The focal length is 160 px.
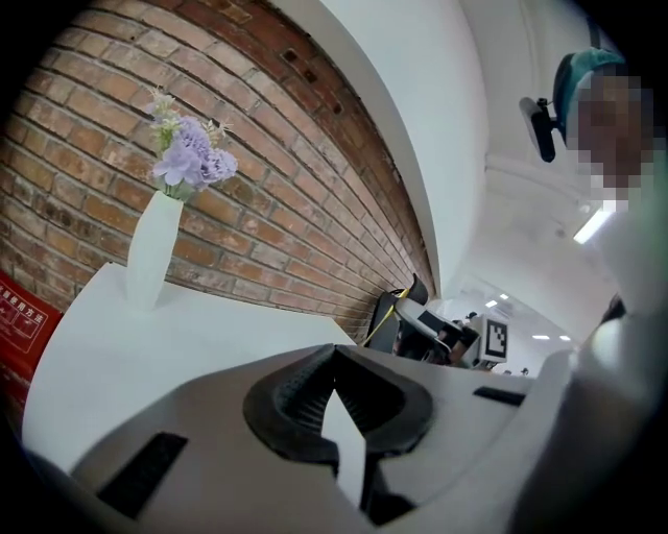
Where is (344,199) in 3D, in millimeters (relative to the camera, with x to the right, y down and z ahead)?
(42, -231, 510)

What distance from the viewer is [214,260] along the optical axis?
34.6cm

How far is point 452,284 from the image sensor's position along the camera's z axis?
7.787 feet

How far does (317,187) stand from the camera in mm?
432

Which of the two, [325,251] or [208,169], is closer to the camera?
[208,169]

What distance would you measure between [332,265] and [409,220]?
55.3cm

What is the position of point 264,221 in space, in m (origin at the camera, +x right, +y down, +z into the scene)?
(-0.178, -0.121, 0.387)

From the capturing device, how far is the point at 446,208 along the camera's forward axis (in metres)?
0.751

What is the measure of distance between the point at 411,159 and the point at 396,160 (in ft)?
0.227

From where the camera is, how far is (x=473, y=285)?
3227 mm

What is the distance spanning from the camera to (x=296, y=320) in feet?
1.817

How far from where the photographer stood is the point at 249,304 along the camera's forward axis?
462 mm

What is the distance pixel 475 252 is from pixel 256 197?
3333 mm

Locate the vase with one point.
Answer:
(156, 245)

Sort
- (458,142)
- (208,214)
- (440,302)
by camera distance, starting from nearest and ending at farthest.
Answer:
(208,214) → (458,142) → (440,302)

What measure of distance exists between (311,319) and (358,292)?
12.35 inches

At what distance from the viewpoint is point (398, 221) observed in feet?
2.504

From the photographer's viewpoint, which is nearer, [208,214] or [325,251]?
[208,214]
